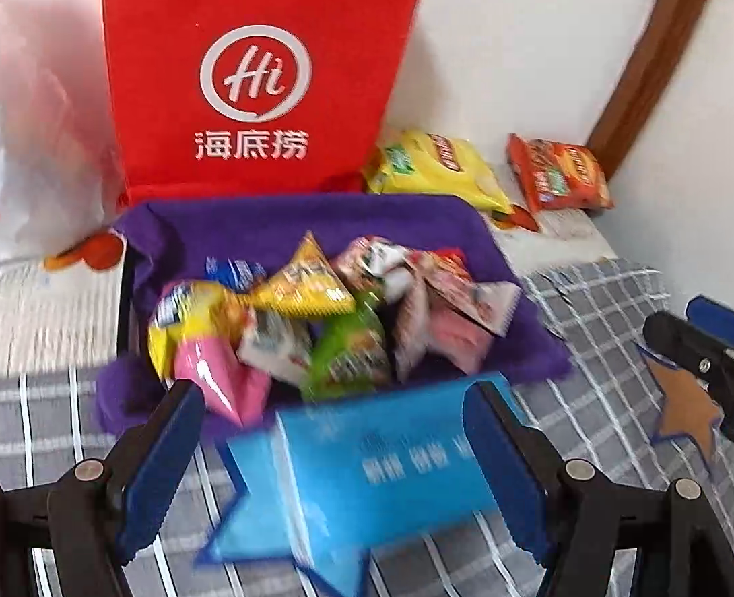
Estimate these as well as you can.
1. camera to the point at (334, 321) distance pls
In millimetres, please.
278 millimeters
2. If you stretched a string from the point at (526, 292) straight to the point at (637, 276), how long would it be in millimetres?
233 millimeters
3. Is the point at (637, 276) or the point at (438, 450) the nearer one?
the point at (438, 450)
4. Report the depth value at the point at (144, 557). In millimetres, please.
190 millimeters
5. distance from camera to the point at (563, 499) in millimetres?
70 millimeters
6. What depth would a depth sensor at the camera report for the point at (526, 292) in millimetres?
407 millimeters
7. Camera distance of the point at (370, 12) in millimetres?
249 millimeters
